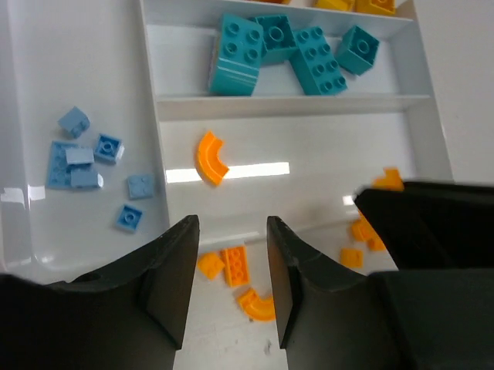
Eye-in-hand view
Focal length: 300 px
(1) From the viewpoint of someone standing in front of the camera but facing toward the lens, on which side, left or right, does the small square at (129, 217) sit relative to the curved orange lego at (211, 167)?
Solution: right
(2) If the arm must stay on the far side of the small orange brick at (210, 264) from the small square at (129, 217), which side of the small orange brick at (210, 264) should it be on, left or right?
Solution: right
